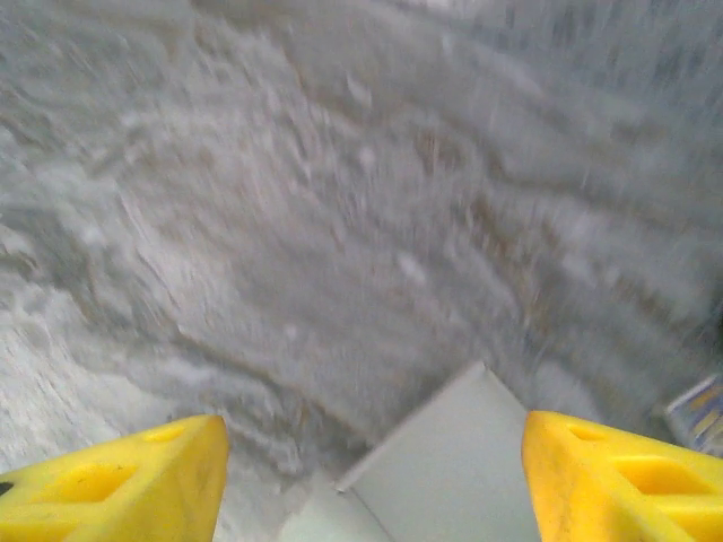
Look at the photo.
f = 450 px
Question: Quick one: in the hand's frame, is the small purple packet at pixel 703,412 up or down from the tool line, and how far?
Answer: 19.0 centimeters down

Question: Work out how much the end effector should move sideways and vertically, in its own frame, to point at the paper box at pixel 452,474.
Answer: 6.3 centimeters right, 21.6 centimeters down

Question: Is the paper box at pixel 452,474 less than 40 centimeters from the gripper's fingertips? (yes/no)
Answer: Yes

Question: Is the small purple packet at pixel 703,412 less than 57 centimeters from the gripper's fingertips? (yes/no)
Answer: Yes

